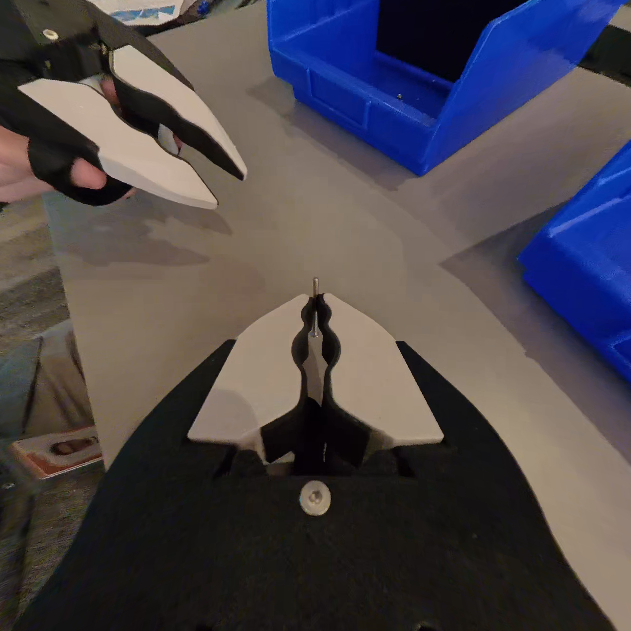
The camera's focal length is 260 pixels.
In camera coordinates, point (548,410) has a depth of 6 in.
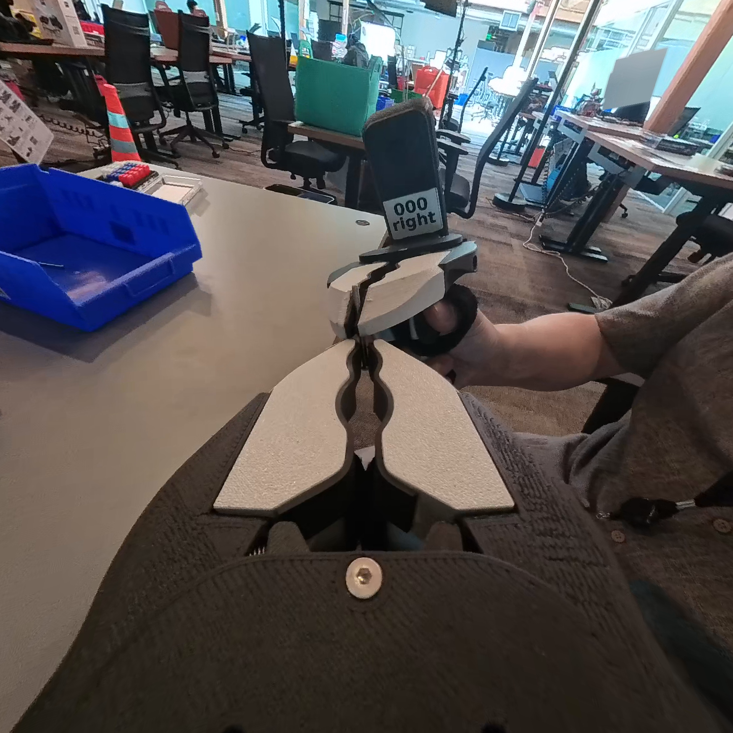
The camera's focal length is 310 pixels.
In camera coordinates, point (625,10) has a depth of 178 in.
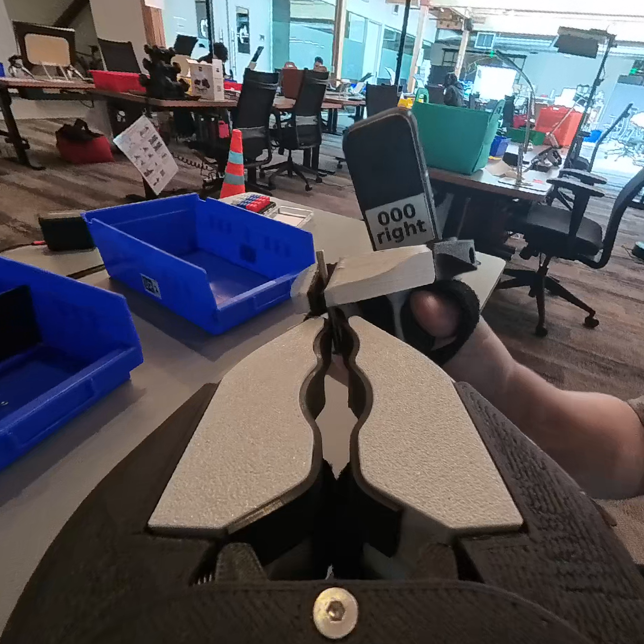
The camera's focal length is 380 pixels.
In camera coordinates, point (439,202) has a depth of 98 in.
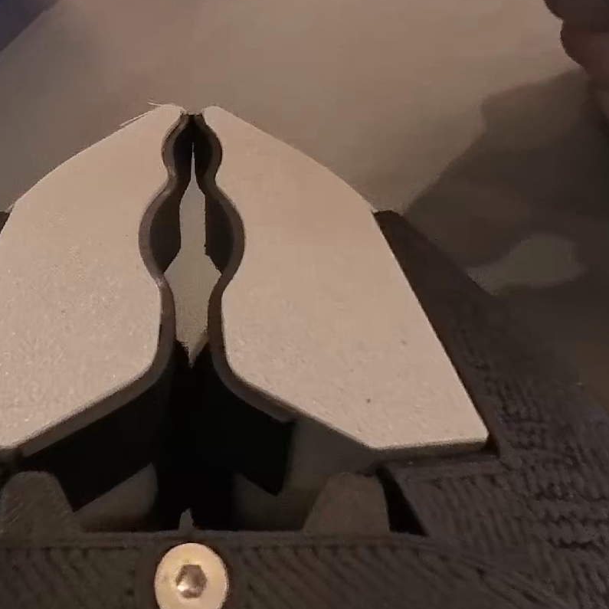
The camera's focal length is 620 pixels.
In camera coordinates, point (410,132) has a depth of 8 in.
